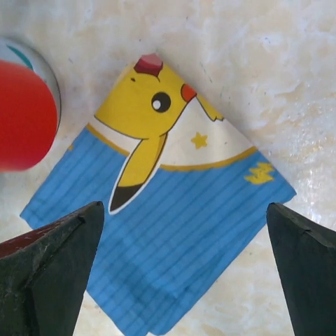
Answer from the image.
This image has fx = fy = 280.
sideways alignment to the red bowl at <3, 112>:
0.111 meters to the left.
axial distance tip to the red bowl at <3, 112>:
0.053 meters.
